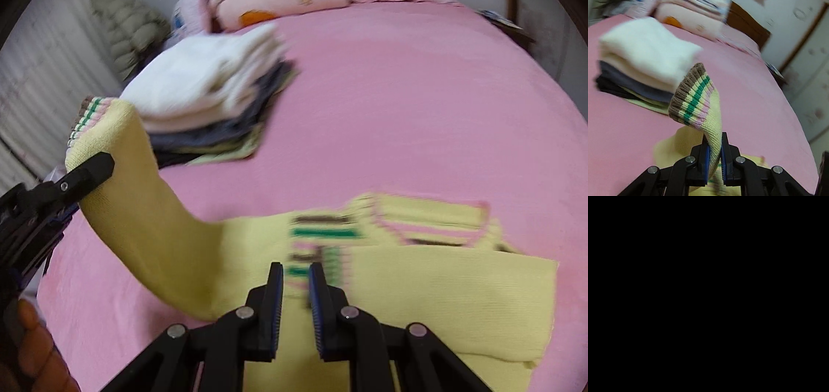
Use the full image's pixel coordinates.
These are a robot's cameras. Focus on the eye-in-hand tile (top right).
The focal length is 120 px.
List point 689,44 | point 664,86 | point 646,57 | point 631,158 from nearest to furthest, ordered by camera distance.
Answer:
point 631,158
point 646,57
point 664,86
point 689,44

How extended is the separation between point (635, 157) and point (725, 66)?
2.128ft

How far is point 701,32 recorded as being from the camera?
3.160 feet

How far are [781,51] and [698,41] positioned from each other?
61.27 inches

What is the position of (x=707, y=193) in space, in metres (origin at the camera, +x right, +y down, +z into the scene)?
(-0.005, 0.185, 0.183)

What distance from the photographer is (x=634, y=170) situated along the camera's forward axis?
167 mm

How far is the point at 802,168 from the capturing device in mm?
348

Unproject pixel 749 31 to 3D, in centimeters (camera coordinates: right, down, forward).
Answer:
(55.2, -91.9, 142.3)

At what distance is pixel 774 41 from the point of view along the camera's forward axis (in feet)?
5.13

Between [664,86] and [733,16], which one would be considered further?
[733,16]

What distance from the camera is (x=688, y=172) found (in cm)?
6.6

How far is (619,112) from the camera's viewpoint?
238 mm

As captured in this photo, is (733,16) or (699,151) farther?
(733,16)

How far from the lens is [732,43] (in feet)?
3.99

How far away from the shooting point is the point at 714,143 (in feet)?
0.30

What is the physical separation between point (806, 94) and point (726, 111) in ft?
4.97

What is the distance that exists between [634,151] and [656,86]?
0.507 feet
